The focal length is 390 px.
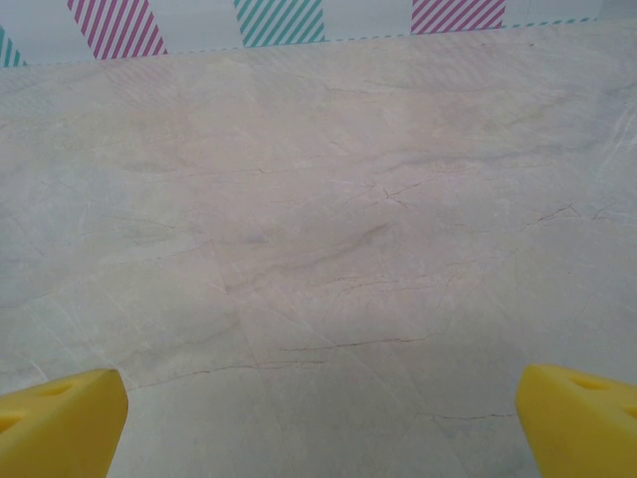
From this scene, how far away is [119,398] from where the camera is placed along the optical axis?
9.3 centimetres

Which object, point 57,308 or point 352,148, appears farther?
point 352,148

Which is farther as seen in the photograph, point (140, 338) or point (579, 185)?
point (579, 185)

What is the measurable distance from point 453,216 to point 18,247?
265 mm

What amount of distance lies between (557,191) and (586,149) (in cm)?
4.7

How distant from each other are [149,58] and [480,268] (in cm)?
38.7

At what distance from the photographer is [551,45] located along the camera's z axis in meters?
0.333

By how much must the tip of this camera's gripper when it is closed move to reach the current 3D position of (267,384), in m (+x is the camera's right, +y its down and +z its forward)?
(-0.022, 0.028, 0.077)

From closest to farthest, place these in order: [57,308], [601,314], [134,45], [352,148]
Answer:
[601,314]
[57,308]
[352,148]
[134,45]

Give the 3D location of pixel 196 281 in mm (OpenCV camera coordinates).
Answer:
(-63, 22, 210)

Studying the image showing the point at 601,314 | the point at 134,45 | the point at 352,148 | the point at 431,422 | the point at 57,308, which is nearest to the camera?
the point at 431,422

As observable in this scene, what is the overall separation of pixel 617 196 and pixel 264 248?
0.200 m

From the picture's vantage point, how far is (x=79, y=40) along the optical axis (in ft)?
1.390

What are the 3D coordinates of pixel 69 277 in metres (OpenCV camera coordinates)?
(-0.140, 0.021, 0.222)

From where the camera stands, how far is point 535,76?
30.5cm

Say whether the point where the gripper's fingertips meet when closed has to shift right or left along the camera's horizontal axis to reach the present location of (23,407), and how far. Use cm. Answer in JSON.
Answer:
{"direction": "left", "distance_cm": 5.6}

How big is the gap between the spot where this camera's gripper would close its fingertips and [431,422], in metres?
0.083

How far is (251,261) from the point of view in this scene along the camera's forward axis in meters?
0.215

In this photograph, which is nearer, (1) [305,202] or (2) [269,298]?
(2) [269,298]

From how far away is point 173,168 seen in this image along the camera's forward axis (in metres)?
0.277

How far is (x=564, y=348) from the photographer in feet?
0.543

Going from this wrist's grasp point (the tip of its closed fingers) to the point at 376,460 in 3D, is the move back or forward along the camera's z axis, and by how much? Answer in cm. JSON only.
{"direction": "forward", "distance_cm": 5.3}

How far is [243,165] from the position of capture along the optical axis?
271mm

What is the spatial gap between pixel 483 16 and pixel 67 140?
39.8cm

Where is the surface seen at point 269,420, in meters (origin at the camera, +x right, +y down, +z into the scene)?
(-0.018, 0.074, 0.160)

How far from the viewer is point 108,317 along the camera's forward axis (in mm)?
201

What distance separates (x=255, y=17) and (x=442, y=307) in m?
0.355
